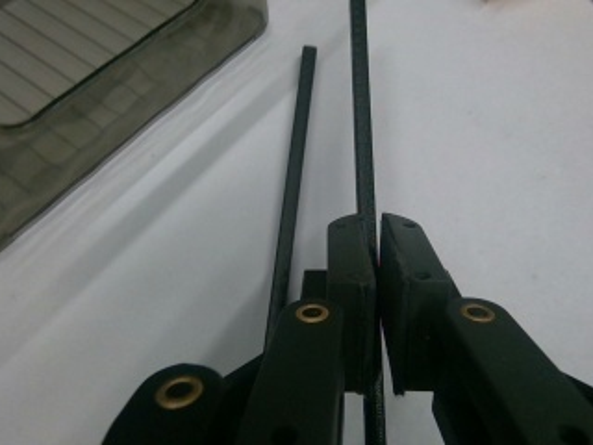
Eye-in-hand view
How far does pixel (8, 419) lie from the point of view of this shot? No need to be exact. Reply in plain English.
Pixel (8, 419) appears at a camera distance of 12 centimetres.
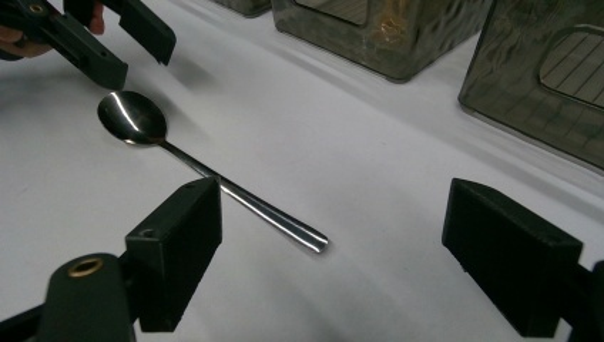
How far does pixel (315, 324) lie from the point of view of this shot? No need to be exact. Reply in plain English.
Pixel (315, 324) appears at a camera distance of 12 centimetres.
